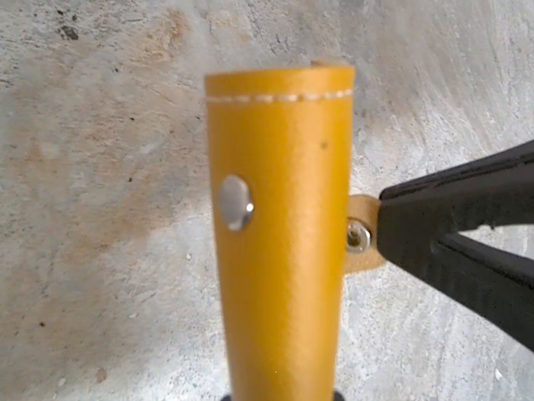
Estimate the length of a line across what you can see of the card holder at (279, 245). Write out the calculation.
Actual span ≈ 1.6 cm
Opposite edges: (221, 307), (339, 310)
Apparent span = √((339 − 221)² + (310 − 307)²) = 118 px
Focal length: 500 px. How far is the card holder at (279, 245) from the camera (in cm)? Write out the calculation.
Depth = focal length × actual span ÷ apparent span = 500 × 1.6 ÷ 118 = 6.8 cm
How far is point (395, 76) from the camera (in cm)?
30.7
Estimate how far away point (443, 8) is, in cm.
36.5
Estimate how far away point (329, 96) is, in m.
0.064
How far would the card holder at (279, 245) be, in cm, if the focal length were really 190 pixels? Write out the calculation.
Depth = focal length × actual span ÷ apparent span = 190 × 1.6 ÷ 118 = 2.6 cm
